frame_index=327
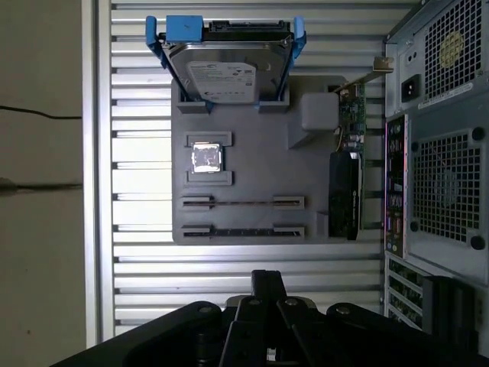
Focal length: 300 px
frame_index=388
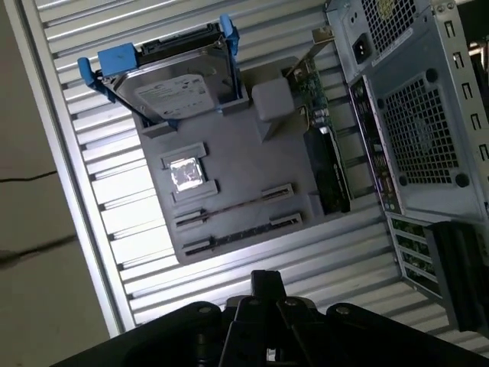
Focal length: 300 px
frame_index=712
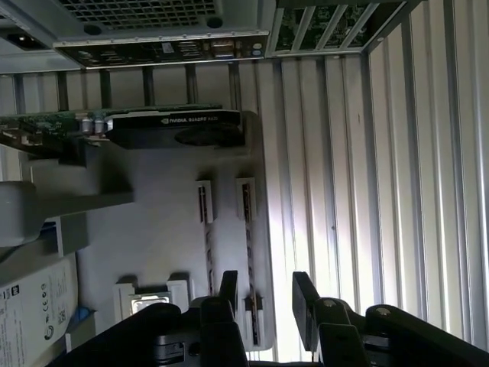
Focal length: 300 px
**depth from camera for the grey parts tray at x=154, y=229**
~26.9 cm.

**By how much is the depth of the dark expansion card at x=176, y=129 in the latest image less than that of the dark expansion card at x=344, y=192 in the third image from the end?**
11.4 cm.

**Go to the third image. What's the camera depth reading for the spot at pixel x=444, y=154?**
~27.6 cm.

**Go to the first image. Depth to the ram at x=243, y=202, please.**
~37.1 cm.

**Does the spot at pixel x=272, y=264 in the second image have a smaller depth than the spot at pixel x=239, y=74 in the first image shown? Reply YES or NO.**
NO.

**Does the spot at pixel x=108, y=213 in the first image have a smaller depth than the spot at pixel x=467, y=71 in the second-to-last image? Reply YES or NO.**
NO.

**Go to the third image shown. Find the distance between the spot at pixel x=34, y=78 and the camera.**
~27.1 cm.

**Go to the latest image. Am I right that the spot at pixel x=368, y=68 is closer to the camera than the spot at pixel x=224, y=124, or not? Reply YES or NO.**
NO.

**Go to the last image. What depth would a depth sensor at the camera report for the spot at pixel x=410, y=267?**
~28.0 cm.

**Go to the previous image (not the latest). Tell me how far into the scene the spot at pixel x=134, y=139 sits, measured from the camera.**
~37.7 cm.

